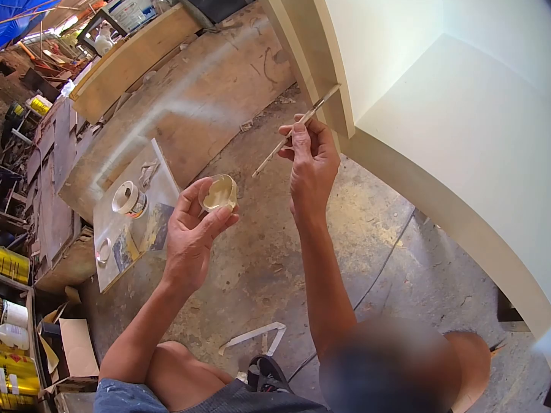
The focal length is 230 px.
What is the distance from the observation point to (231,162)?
3.337ft

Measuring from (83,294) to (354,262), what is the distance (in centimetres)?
159.6

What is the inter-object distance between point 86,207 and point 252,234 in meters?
0.79

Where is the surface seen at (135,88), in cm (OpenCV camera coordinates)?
(-63.4, -55.8, 83.4)

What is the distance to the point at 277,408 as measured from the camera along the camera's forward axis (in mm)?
320

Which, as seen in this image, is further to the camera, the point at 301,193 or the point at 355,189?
the point at 355,189

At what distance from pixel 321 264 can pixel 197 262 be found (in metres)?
0.16

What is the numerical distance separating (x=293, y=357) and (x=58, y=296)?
1.75 meters

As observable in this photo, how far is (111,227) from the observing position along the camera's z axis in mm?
624

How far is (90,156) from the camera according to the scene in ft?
2.58

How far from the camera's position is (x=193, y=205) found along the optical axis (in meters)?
0.32

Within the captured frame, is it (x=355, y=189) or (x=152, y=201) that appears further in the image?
(x=355, y=189)

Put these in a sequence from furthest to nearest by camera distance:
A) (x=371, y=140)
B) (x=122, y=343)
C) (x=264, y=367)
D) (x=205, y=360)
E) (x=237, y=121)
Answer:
(x=237, y=121) → (x=205, y=360) → (x=264, y=367) → (x=371, y=140) → (x=122, y=343)

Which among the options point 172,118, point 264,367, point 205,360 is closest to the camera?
point 264,367

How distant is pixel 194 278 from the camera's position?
28.5 cm

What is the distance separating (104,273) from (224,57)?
1053 millimetres

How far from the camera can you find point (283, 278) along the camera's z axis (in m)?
0.70

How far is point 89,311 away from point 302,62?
158.6cm

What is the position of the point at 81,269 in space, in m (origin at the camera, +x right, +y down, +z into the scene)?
(-1.111, 0.362, 0.961)

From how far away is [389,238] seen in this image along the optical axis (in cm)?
63.5

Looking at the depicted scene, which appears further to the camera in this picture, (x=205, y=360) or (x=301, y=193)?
(x=205, y=360)

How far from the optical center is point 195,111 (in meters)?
0.96

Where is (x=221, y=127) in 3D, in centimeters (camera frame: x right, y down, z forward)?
(-25.2, -37.7, 103.8)
